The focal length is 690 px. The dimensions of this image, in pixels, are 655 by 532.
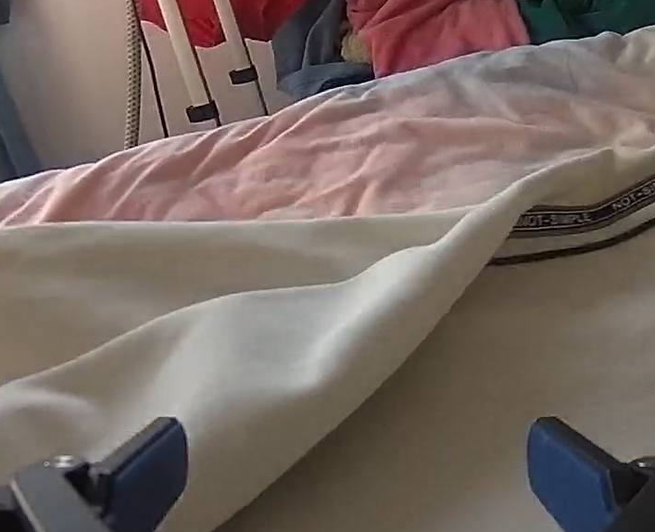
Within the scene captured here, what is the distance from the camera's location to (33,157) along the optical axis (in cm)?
168.2

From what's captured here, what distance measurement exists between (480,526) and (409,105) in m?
0.35

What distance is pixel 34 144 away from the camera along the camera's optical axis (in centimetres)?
170.1

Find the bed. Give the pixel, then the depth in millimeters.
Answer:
(347, 136), 478 millimeters

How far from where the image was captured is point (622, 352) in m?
0.26

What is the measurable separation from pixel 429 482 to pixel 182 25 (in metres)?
0.96

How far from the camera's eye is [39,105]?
165.7 cm

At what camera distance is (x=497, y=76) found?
49.0cm

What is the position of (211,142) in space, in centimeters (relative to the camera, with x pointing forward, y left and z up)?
(52.8, 9.0, 9.6)

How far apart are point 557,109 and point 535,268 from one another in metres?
0.18

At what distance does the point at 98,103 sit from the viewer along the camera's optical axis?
1653mm

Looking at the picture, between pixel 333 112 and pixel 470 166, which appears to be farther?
pixel 333 112

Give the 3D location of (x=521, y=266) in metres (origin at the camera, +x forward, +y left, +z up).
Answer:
(0.314, -0.090, 0.000)

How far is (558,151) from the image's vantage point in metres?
0.41

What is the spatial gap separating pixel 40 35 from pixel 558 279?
5.353ft

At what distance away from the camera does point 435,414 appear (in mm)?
248

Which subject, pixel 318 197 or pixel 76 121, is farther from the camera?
pixel 76 121

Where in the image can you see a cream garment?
(625, 340)
